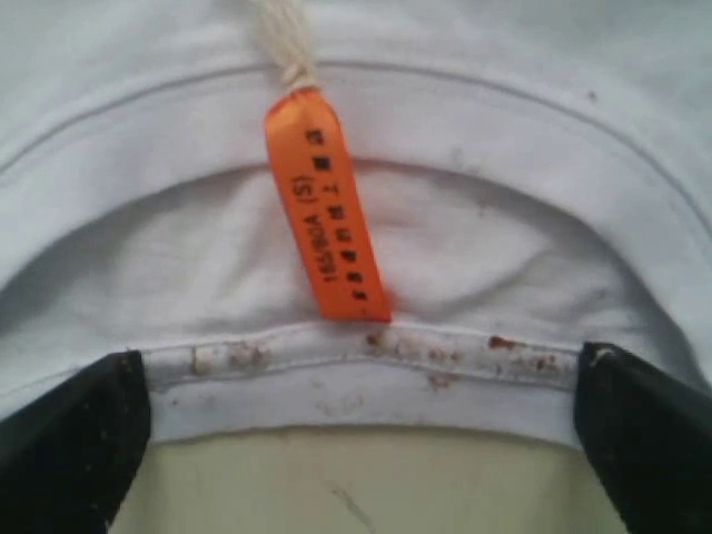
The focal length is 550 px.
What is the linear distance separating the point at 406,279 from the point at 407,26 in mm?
49

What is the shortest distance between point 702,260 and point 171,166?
108 mm

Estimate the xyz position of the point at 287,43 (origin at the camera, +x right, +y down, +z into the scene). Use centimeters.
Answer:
(-1.2, -3.5, 9.8)

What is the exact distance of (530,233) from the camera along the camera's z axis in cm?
11.1

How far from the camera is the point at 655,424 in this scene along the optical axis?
92 millimetres

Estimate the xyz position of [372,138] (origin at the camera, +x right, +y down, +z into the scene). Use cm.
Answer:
(0.3, -2.0, 10.4)

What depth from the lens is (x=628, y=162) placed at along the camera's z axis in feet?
0.352

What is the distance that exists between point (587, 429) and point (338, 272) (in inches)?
2.47

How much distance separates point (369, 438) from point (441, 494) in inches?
0.95

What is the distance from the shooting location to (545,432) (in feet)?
0.419

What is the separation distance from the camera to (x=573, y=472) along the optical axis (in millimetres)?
134

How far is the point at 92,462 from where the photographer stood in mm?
98

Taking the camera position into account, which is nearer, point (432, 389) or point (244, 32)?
point (244, 32)

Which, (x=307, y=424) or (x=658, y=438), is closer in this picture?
(x=658, y=438)

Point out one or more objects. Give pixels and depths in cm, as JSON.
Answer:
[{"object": "orange neck tag", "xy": [326, 205], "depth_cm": 9.4}, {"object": "ribbed collar", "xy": [368, 379], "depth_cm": 12.1}]

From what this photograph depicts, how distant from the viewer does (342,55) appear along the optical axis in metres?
0.100

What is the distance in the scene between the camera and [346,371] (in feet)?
0.393
